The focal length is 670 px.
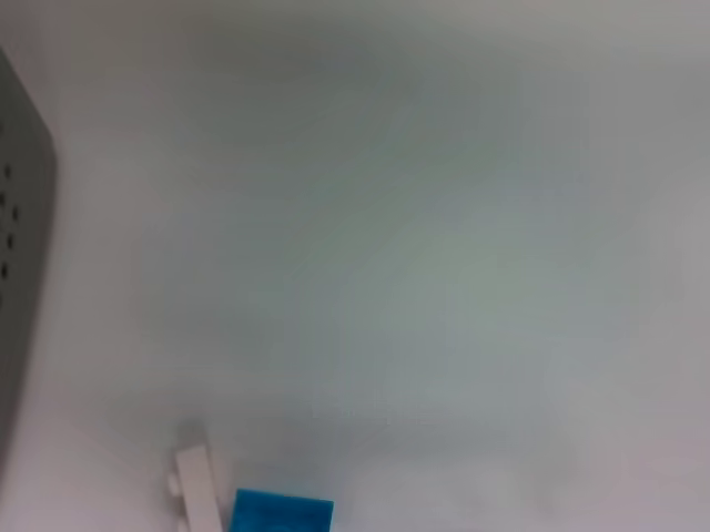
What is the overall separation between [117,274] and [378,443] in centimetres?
11.4

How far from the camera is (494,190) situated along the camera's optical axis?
26.9 centimetres

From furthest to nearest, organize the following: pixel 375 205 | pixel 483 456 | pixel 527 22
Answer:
pixel 527 22 > pixel 375 205 > pixel 483 456

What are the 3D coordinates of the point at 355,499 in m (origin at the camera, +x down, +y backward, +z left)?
(0.076, -0.224, -0.003)

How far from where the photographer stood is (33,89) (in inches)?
11.04

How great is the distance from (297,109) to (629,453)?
182mm

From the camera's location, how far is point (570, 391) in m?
0.240

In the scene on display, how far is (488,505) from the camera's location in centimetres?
22.5

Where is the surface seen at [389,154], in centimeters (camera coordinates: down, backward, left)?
(-4.7, -27.4, -1.7)

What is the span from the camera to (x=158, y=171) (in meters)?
0.269

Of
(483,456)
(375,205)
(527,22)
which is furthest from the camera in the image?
(527,22)

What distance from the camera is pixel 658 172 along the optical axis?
275 mm

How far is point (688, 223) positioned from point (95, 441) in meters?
0.233

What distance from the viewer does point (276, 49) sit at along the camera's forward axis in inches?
11.56

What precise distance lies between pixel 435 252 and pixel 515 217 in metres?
0.035

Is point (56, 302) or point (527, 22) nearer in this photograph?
point (56, 302)

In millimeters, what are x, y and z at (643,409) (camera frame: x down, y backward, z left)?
(49, -238, -103)

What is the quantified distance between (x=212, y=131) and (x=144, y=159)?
0.096 feet

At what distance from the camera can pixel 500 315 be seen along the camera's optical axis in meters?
0.250

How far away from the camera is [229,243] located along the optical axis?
0.844 feet

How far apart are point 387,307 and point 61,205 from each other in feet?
0.431

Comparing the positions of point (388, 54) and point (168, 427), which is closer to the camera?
point (168, 427)

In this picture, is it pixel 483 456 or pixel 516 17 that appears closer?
pixel 483 456
